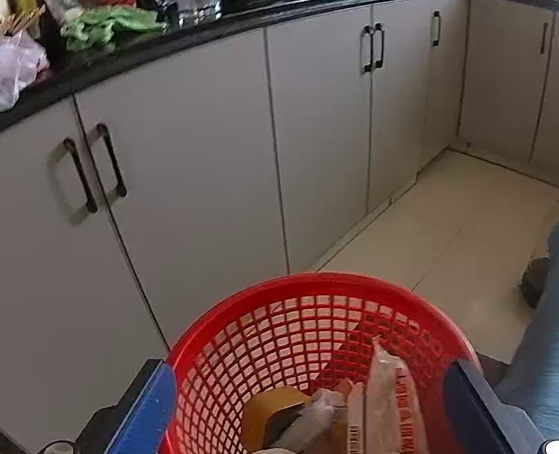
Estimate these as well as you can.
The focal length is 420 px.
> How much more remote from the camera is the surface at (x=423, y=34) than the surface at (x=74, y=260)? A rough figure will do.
58 cm.
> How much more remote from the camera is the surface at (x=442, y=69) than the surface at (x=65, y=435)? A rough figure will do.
70 cm.
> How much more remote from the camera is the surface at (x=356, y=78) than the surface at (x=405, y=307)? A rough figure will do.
73 cm.
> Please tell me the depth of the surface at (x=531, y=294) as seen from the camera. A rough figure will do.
103 cm.
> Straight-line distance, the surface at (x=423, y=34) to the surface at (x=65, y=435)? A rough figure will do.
145 cm.
